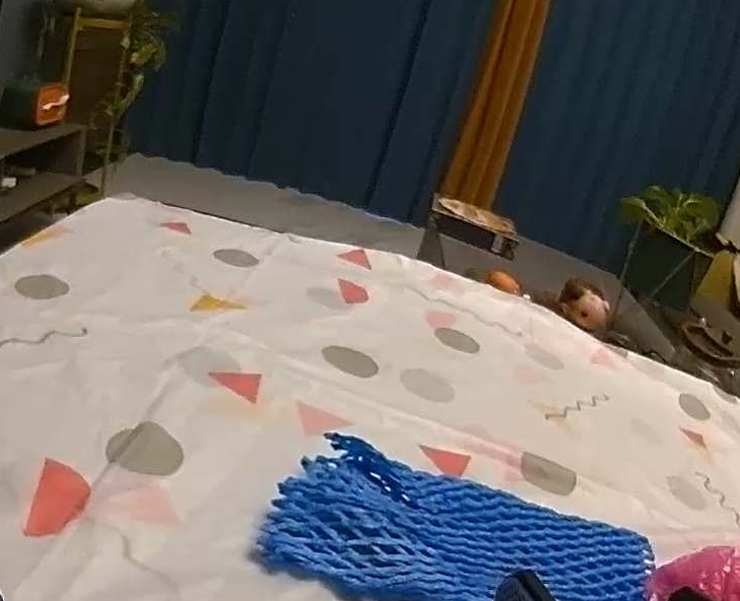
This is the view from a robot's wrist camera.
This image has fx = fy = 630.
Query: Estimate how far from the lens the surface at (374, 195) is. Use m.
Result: About 3.21 m
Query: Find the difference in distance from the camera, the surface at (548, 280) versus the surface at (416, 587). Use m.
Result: About 1.35 m
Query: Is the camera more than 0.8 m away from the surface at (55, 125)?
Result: Yep
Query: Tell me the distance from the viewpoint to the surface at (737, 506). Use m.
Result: About 0.35 m
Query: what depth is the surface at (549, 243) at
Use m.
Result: About 3.24 m
